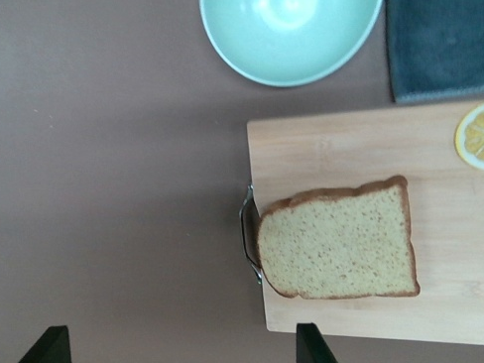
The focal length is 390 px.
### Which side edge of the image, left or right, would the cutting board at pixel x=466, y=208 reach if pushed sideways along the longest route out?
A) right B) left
B)

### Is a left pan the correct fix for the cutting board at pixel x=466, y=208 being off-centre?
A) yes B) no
B)

